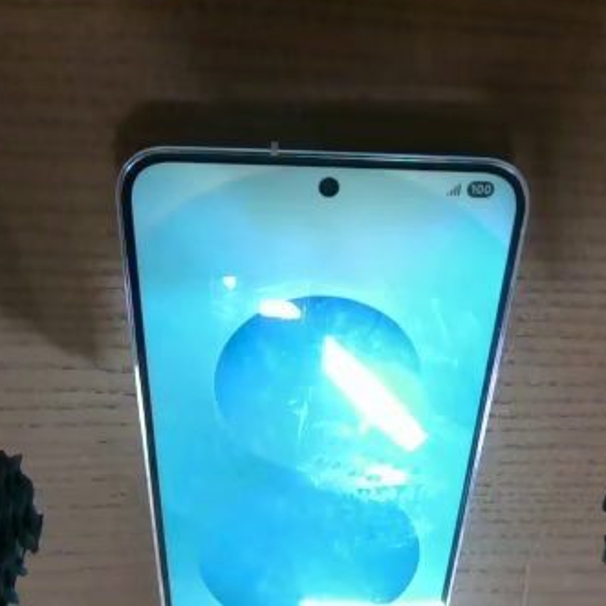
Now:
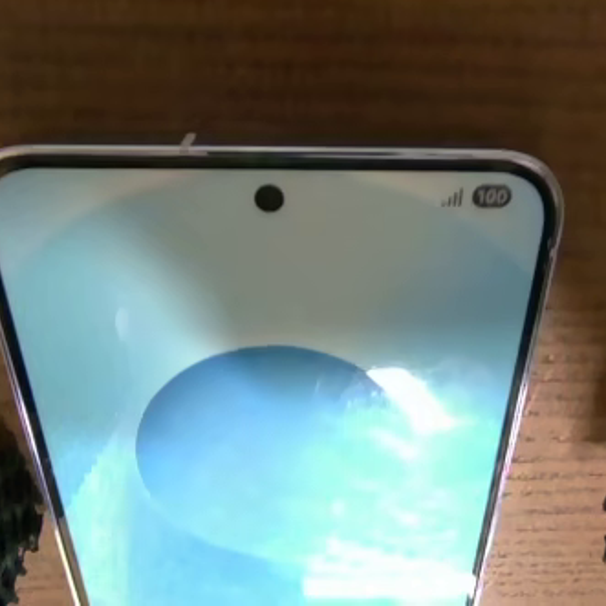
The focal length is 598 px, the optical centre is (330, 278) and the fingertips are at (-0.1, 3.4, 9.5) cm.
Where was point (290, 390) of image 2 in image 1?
[333, 330]
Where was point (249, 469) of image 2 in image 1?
[297, 393]
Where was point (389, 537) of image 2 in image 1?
[397, 456]
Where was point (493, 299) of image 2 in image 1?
[479, 266]
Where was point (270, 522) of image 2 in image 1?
[309, 439]
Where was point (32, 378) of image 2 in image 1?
[145, 322]
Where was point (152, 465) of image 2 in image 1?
[226, 388]
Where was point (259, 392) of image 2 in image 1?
[310, 331]
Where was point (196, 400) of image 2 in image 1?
[265, 335]
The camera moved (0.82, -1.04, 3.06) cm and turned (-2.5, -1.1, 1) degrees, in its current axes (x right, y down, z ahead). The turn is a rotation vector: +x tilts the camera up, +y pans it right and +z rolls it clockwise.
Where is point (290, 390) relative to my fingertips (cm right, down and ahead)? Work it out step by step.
In image 1: (333, 330)
Lens distortion: small
With the camera's turn undone = (333, 330) rotated by (2.5, 1.1, -1) degrees = (345, 304)
Parallax in y = 304 - 390 = -86 px
Pixels from centre = 304 - 278 = 26 px
Depth = (focal length · move down - pixels from centre · move ahead) / parallax = (598 · (-1.04) - 26 · 3.06) / (-86) = (-621.92 - 79.56) / (-86) = -701.48 / (-86) = 8.2 cm
Right of the camera = (x - centre x) · depth / focal length = (290 - 330) · 8.2 / 598 = -0.5 cm
Down from the camera = (y - centre y) · depth / focal length = (390 - 278) · 8.2 / 598 = 1.5 cm
Offset = (right, down, depth) - fingertips = (-0.5, 1.5, 8.2) - (-0.1, 3.4, 9.5) = (-0.4, -1.9, -1.3) cm
Between the fingers? no
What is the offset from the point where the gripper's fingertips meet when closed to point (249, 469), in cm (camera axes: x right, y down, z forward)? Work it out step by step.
In image 1: (297, 393)
Lens distortion: small
With the camera's turn undone = (297, 393) rotated by (2.5, 1.1, -1) degrees = (310, 367)
Parallax in y = 367 - 469 = -102 px
Pixels from centre = 367 - 278 = 89 px
Depth = (focal length · move down - pixels from centre · move ahead) / parallax = (598 · (-1.04) - 89 · 3.06) / (-102) = (-621.92 - 272.34) / (-102) = -894.26 / (-102) = 8.8 cm
Right of the camera = (x - centre x) · depth / focal length = (249 - 330) · 8.8 / 598 = -1.2 cm
Down from the camera = (y - centre y) · depth / focal length = (469 - 278) · 8.8 / 598 = 2.8 cm
Offset = (right, down, depth) - fingertips = (-1.2, 2.8, 8.8) - (-0.1, 3.4, 9.5) = (-1.1, -0.6, -0.7) cm
Between the fingers? yes
